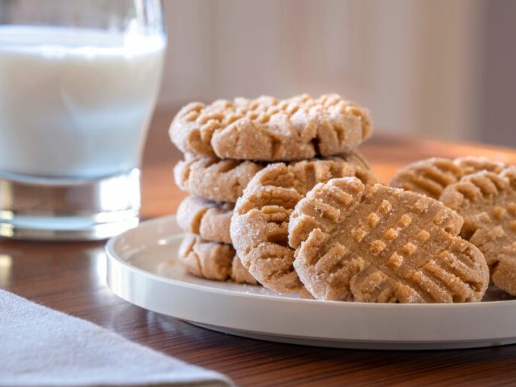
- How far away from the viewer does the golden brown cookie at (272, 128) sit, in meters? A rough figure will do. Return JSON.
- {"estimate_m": 0.60}
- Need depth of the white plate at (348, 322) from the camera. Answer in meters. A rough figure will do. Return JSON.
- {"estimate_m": 0.53}
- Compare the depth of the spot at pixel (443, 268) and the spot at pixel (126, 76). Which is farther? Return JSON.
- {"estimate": "spot at pixel (126, 76)"}
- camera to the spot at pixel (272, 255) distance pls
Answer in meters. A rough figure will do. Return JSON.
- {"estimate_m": 0.55}
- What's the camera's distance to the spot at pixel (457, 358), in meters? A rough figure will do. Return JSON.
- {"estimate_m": 0.54}
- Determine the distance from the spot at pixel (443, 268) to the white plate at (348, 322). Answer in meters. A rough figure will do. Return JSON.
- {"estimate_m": 0.04}
